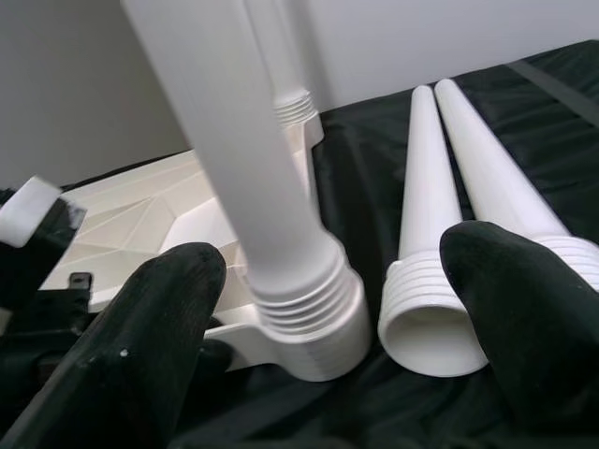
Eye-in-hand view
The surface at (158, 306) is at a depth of 69 mm.
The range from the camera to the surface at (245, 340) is 227 mm.
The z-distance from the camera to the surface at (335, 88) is 611 mm.
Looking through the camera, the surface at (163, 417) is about 66 mm away.
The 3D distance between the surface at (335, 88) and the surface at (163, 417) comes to 604 mm.
